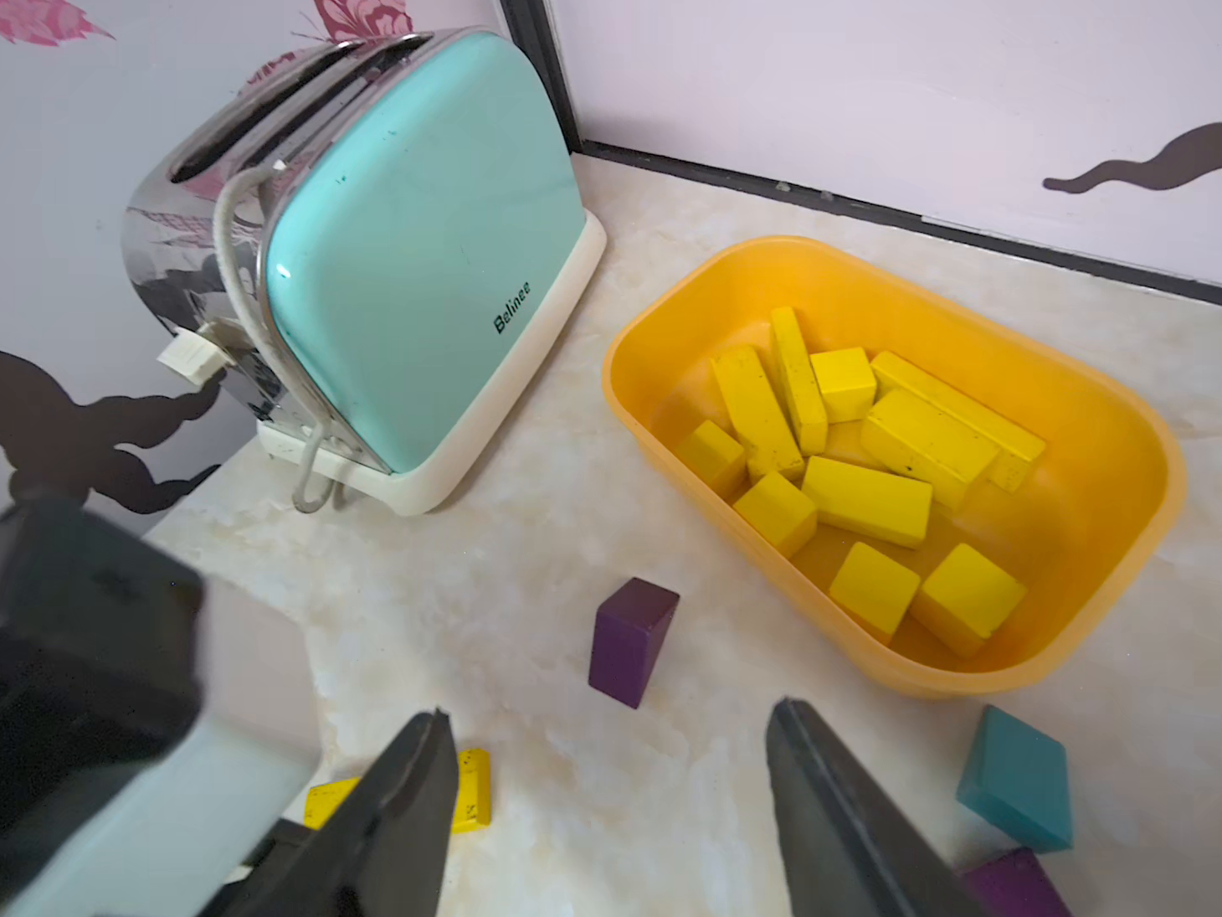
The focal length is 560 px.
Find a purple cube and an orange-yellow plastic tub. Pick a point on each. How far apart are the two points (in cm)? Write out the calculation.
Purple cube: at (634, 615), depth ≈ 28.0 cm
Orange-yellow plastic tub: at (1075, 534), depth ≈ 27.1 cm
Difference in the image plane ≈ 21.6 cm
Depth difference = 28.0 − 27.1 = 0.9 cm
Straight-line distance = √(difference in the image plane² + depth difference²) = √(21.6² + 0.9²) = 21.6 cm
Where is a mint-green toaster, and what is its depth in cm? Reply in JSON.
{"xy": [377, 185], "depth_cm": 28.3}
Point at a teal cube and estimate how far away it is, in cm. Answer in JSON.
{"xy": [1013, 782], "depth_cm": 20.5}
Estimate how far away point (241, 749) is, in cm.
7.2
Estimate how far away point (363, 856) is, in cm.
6.5
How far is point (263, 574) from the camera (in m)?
0.38
